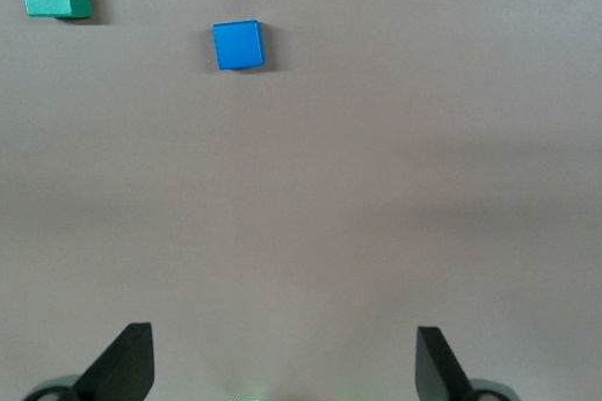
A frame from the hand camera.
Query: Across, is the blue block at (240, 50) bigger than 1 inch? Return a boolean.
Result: true
